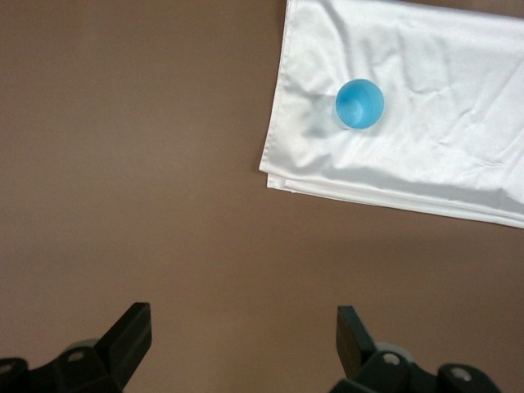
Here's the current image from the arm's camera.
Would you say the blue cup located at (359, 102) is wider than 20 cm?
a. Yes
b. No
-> b
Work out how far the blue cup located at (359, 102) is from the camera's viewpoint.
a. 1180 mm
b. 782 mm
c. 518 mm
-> c
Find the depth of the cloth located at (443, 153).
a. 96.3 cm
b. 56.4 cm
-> b
